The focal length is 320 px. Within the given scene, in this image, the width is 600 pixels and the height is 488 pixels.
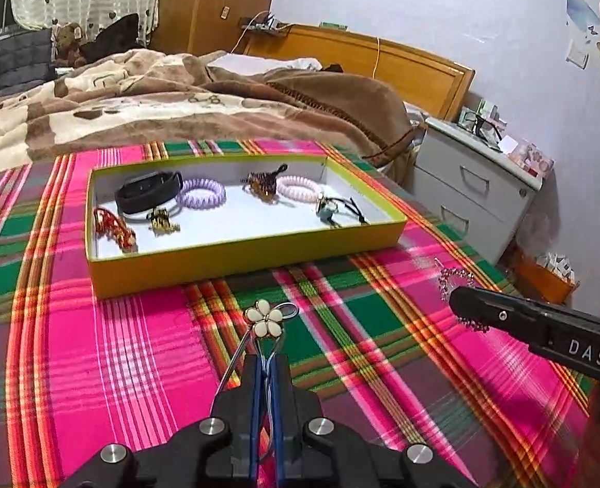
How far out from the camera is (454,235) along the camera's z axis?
0.39 metres

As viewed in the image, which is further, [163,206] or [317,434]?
[163,206]

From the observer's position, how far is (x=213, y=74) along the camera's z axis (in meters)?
1.31

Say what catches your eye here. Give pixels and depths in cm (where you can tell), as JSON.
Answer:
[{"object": "plaid cloth", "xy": [40, 333], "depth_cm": 14.0}, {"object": "brown blanket", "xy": [116, 111], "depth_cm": 66.1}, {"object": "purple coil tie", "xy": [201, 193]}, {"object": "pink coil tie", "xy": [298, 187]}, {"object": "black band", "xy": [148, 191]}, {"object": "charm", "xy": [331, 208], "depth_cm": 34.5}]

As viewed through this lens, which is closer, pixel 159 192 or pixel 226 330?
pixel 226 330

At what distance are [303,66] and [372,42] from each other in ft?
1.26

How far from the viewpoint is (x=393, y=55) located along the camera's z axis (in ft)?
4.09

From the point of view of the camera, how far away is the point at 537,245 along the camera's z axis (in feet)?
3.03

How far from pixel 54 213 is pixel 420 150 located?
3.168ft

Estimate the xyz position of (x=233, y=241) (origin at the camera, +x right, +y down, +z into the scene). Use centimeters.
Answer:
(-4.4, -0.2, 20.6)

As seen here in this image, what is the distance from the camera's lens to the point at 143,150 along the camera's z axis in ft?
1.25

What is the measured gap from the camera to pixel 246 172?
0.35m

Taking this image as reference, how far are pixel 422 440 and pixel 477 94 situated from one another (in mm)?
1399

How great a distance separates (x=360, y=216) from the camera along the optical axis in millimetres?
340

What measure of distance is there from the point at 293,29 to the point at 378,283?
1.90 m

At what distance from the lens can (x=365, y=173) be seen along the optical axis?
483mm

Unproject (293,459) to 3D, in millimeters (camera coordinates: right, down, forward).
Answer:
(0, 50, 63)

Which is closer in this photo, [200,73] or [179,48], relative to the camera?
[200,73]
